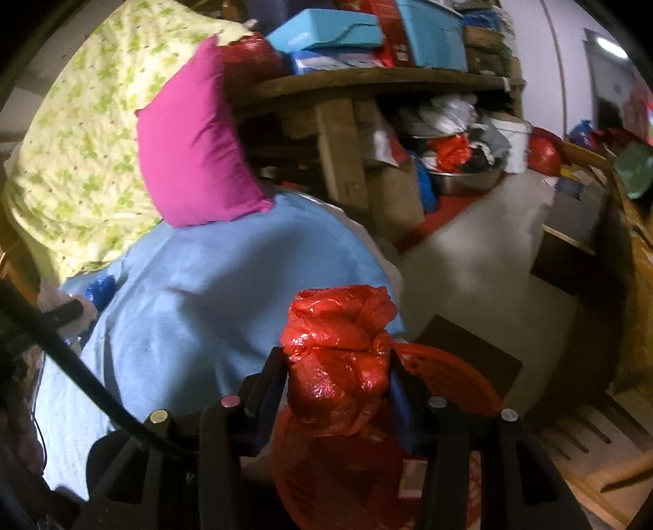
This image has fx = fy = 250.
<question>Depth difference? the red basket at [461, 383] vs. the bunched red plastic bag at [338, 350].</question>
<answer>5.3 inches.</answer>
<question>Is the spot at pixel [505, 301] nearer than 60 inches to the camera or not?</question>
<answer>yes</answer>
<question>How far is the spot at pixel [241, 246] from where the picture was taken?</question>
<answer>It's 15.1 inches away.</answer>
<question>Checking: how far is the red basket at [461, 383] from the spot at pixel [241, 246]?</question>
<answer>About 14.5 inches apart.</answer>
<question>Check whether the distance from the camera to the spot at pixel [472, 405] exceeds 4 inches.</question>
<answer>yes</answer>
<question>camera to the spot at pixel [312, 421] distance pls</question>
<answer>Roughly 3.7 inches from the viewpoint.</answer>
